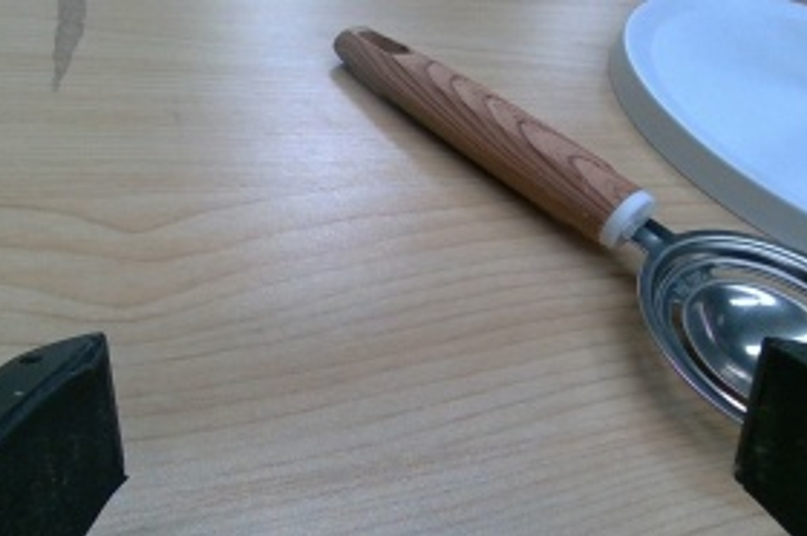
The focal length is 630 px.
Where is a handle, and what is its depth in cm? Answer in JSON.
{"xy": [525, 154], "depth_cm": 17.9}
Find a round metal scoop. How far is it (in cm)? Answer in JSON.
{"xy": [733, 292], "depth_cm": 16.1}
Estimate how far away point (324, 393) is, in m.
0.135
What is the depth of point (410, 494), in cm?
12.4
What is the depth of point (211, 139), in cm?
18.4
